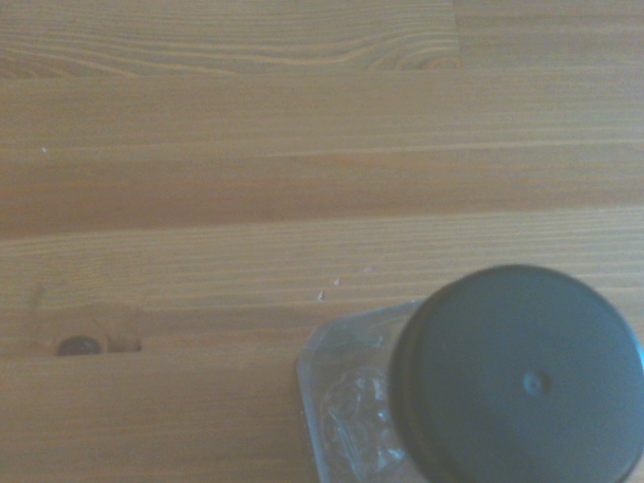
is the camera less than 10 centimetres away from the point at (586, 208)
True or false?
False
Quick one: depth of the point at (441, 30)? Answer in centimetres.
35.3
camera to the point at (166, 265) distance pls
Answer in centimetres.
30.1
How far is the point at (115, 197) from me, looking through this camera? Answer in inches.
12.2
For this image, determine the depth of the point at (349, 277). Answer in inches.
12.0
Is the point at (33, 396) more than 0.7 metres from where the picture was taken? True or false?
False
